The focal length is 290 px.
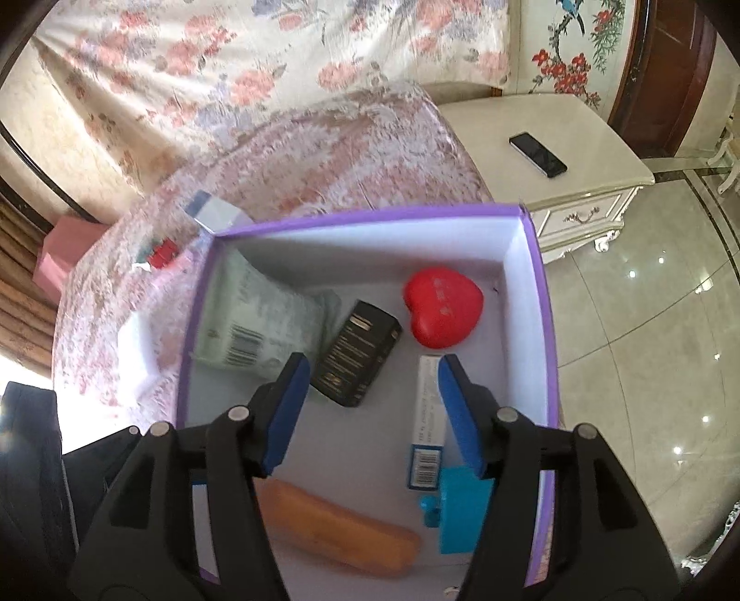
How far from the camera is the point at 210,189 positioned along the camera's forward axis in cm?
43.5

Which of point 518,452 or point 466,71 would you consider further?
point 466,71

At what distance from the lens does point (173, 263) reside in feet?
1.27

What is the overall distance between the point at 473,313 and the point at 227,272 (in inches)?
7.75

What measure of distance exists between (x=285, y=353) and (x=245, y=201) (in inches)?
11.29

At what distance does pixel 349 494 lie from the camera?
0.678ft

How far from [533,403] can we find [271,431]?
0.504ft

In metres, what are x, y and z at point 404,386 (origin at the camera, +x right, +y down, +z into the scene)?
(0.029, 0.074, 0.234)

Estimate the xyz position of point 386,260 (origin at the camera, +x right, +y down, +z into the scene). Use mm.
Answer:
(14, -33, 233)

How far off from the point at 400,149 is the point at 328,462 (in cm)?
37.8

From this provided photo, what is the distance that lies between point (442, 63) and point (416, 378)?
79.3cm

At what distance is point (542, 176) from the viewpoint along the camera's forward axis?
56.4cm

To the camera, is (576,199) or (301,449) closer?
(301,449)

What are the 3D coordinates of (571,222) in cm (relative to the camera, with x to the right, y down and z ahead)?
(58.1, -22.3, 64.9)

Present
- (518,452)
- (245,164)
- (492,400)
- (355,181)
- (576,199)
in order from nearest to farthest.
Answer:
(518,452) < (492,400) < (355,181) < (245,164) < (576,199)

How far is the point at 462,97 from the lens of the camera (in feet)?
2.31

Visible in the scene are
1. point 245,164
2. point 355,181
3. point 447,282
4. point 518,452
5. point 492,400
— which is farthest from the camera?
point 245,164

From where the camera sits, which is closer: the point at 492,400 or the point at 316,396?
the point at 492,400

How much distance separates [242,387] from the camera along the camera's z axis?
9.36 inches

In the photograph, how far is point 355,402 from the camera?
8.96 inches

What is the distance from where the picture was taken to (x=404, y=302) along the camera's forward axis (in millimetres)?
259

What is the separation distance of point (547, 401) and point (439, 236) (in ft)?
0.43

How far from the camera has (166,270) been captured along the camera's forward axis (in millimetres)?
388
